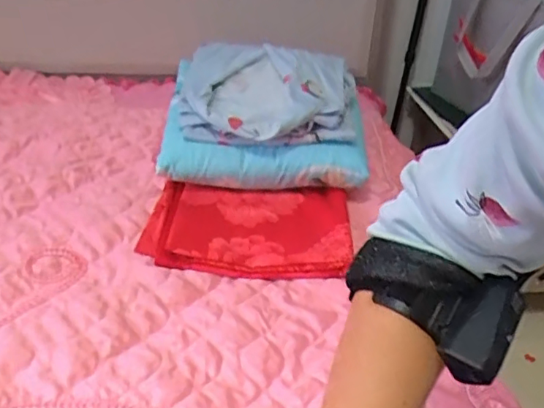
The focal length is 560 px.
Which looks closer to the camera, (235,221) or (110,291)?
(110,291)

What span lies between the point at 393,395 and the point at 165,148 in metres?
0.65

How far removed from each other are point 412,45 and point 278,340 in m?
0.98

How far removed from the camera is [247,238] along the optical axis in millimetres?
862

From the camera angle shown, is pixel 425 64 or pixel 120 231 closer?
pixel 120 231

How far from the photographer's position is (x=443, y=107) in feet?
4.54

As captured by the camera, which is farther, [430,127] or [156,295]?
[430,127]

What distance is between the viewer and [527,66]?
11.38 inches

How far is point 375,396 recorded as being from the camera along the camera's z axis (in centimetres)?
33.9

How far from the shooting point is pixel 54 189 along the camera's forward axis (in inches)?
38.69

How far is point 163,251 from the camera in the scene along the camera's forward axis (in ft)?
2.69

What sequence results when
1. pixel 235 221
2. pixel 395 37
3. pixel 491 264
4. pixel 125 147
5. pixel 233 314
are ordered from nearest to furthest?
pixel 491 264
pixel 233 314
pixel 235 221
pixel 125 147
pixel 395 37

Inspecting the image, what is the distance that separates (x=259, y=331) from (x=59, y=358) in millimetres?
252

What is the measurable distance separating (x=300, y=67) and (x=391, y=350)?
69.0 centimetres

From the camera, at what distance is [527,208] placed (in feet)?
0.98

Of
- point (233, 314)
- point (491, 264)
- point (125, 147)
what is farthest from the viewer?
point (125, 147)

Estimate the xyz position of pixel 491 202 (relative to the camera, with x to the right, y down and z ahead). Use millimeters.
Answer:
(125, -1, 319)

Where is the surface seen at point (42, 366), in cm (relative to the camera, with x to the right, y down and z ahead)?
(-28.2, 19.9, 68.6)

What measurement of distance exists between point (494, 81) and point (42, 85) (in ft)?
3.33

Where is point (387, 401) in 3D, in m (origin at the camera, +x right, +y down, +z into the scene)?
(0.070, 0.119, 0.338)

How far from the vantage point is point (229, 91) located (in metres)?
0.96

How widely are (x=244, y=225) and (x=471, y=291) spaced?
0.55 meters

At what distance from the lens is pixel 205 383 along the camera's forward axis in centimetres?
68.2
